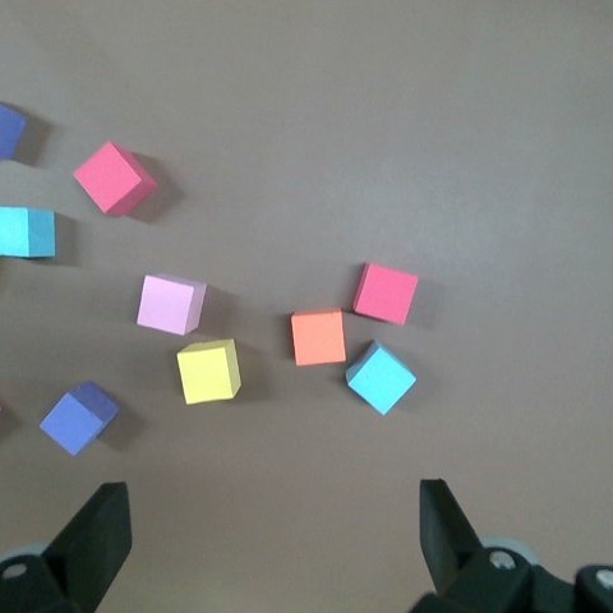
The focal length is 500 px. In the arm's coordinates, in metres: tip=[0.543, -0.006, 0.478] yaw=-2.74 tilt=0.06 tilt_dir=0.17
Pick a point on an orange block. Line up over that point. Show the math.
Orange block: at (318, 331)
Spot straight below the gripper: (317, 323)
Error right in the picture ≈ 0.002 m
Error up in the picture ≈ -0.008 m
Picture right, in the arm's axes = (cos(yaw), sin(yaw)) = (cos(-2.74), sin(-2.74)) = (-0.920, -0.391)
Picture up, in the arm's axes = (-sin(yaw), cos(yaw)) = (0.391, -0.920)
Move = error right × picture right + error up × picture up = 0.002 × (-0.920, -0.391) + (-0.008) × (0.391, -0.920) = (-0.005, 0.007) m
Goal = tip + move = (0.543, -0.006) + (-0.005, 0.007) = (0.538, 0.001) m
Distance to move = √((-0.005)² + 0.007²) = 0.009 m
Lined up to begin with (within 0.02 m)? 0.009 < 0.02, so yes
